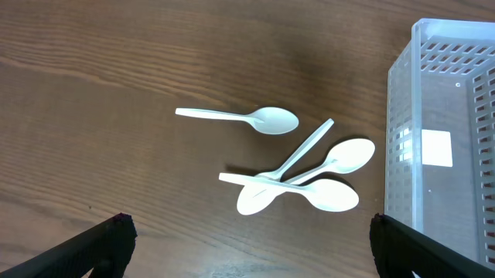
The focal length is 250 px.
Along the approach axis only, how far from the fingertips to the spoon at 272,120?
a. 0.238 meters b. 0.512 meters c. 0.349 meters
a.
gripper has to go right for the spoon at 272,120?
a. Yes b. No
a.
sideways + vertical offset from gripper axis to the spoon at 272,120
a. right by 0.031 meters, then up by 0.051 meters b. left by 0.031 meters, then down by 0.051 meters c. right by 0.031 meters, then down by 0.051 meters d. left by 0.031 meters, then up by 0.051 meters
c.
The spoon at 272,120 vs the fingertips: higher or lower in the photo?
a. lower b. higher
b.
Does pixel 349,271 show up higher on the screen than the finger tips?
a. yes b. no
b.
